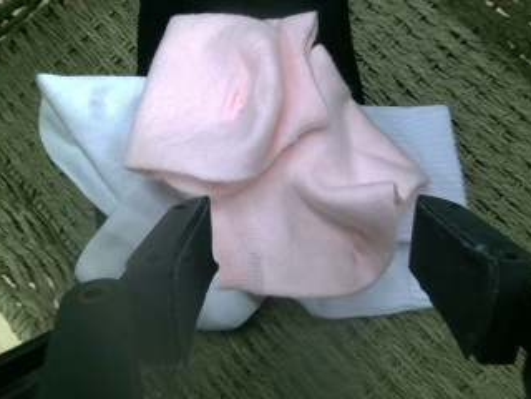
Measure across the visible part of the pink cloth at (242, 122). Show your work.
Physical size ≈ 13.9 cm
Edges: (172, 20), (356, 289)
Apparent size = √((356 − 172)² + (289 − 20)²) = 326 px
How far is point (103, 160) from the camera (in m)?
0.172
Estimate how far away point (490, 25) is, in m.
0.192
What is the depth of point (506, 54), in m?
0.191
